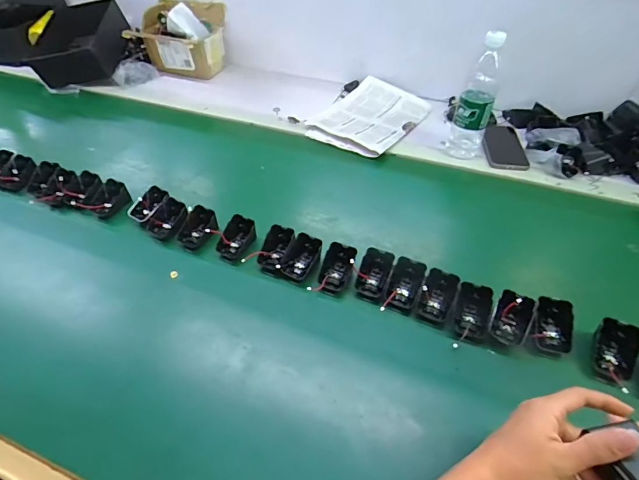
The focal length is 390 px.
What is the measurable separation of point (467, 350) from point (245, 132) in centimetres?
69.0

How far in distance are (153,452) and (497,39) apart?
78.5 cm

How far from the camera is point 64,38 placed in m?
1.100

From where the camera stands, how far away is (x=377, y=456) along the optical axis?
42.7 centimetres

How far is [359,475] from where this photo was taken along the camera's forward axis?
418 millimetres

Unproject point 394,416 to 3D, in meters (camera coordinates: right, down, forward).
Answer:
(0.087, 0.203, 0.445)

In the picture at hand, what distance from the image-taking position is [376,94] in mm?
973

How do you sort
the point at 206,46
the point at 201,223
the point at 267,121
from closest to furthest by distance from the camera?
the point at 201,223
the point at 267,121
the point at 206,46

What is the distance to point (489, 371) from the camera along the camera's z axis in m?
0.472

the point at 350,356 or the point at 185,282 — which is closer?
the point at 350,356

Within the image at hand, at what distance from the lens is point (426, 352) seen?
481 millimetres

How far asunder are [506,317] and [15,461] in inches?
22.80

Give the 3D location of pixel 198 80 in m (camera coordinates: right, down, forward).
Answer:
(-0.331, -0.438, 1.059)

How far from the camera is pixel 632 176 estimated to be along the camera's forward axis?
2.324 feet

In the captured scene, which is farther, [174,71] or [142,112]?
[174,71]

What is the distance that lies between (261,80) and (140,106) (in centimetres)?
31.6

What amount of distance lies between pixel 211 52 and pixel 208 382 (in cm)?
89.5

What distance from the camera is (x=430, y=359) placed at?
1.559 feet

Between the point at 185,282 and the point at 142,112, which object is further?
the point at 142,112

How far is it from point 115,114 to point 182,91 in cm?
17.7

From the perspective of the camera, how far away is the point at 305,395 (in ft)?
1.525

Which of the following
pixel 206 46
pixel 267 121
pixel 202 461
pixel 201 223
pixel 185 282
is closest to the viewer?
pixel 202 461

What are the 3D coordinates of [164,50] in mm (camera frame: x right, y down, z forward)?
(-415, -509, 1037)
